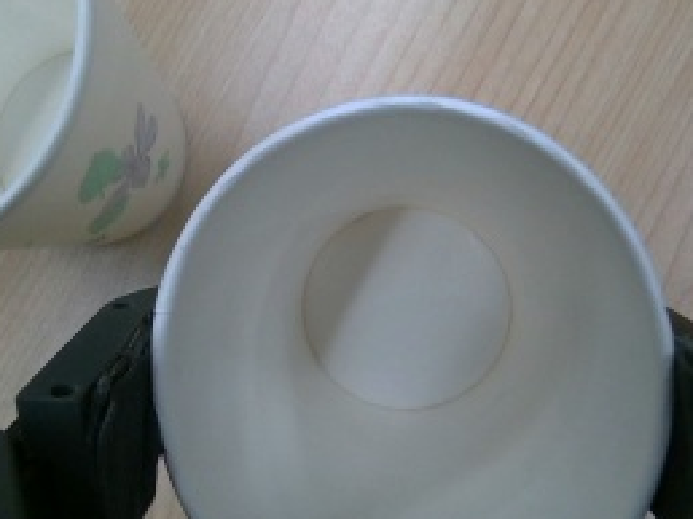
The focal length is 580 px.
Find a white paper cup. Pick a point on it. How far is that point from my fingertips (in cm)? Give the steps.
Where the fingertips would meet: pixel (372, 350), depth ≈ 11.2 cm
White paper cup: pixel (414, 385), depth ≈ 14.5 cm
Forward = object depth - fingertip depth = 14.5 - 11.2 = 3.3 cm
Right of the fingertips ≈ 1.4 cm
Down from the fingertips ≈ 1.1 cm
Straight-line distance = sqrt(forward^2 + right^2 + down^2) = sqrt(3.3^2 + 1.4^2 + 1.1^2) = 3.7 cm
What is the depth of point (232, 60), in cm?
15.9
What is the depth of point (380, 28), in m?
0.156
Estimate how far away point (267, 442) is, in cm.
10.2
